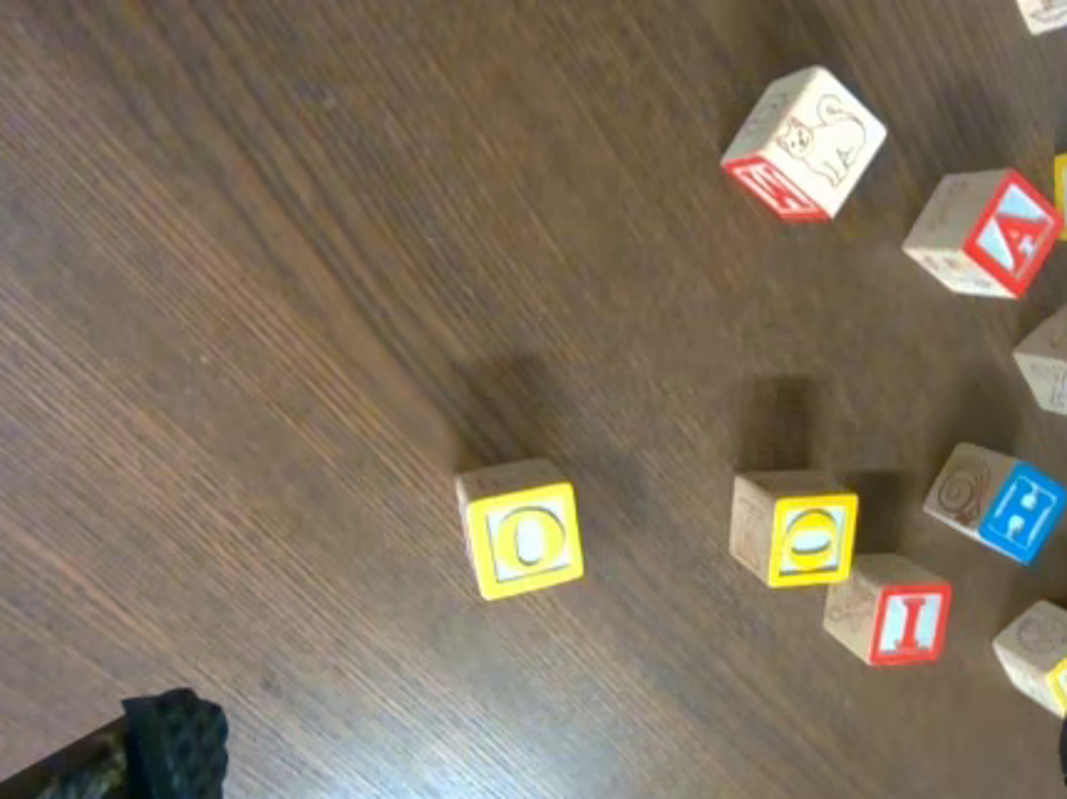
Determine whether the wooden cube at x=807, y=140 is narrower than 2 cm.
No
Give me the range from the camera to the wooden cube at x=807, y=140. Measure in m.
0.228
